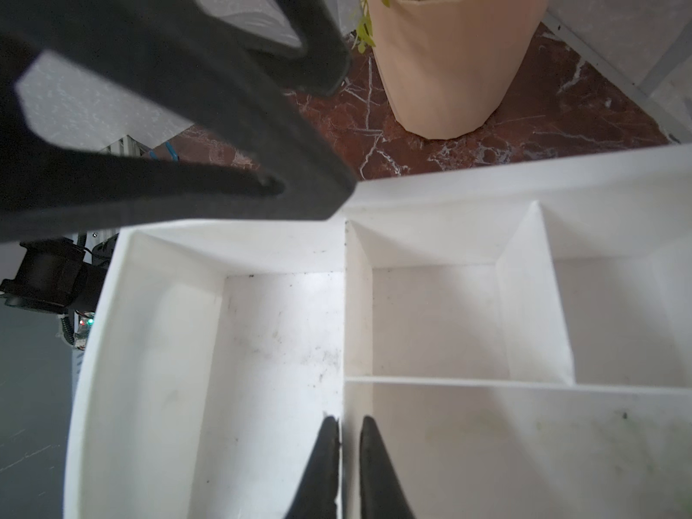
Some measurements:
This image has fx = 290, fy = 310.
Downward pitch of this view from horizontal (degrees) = 66 degrees
